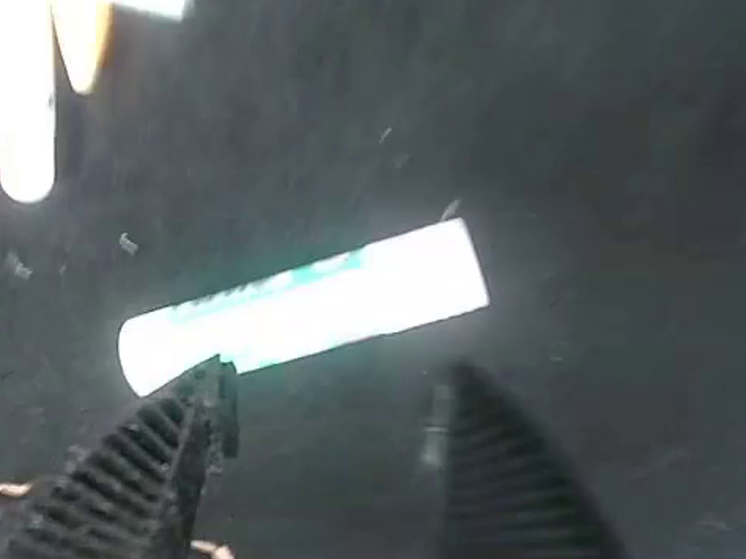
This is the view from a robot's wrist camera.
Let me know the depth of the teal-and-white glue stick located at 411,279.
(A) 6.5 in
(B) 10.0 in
(A)
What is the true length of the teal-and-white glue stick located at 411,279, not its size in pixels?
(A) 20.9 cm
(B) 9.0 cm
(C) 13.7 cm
(B)
